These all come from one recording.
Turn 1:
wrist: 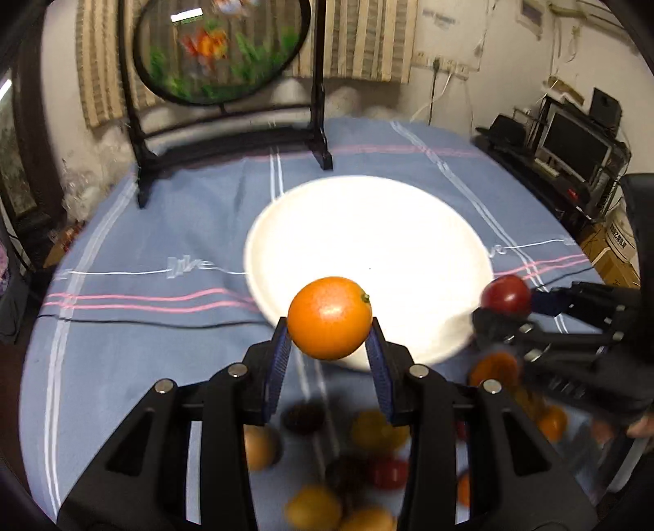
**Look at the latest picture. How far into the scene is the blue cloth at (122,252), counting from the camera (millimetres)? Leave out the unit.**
261

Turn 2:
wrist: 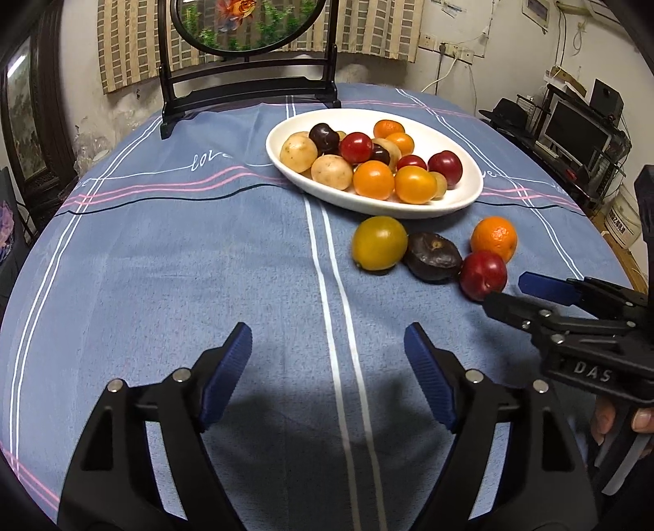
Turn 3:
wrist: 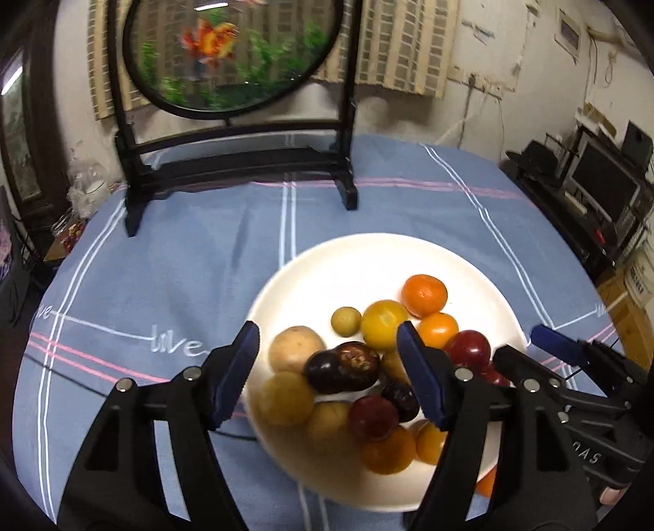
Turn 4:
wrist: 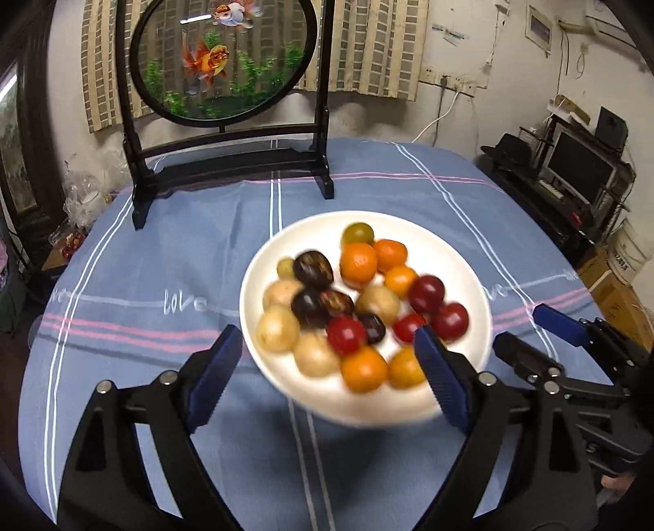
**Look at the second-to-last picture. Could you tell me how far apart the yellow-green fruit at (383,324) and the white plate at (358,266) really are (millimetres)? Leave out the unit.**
94

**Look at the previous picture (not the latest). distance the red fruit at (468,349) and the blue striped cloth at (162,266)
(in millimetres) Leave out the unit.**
315

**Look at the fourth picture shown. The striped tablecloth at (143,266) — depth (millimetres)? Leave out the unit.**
275

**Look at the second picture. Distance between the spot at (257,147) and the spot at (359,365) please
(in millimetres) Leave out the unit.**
292

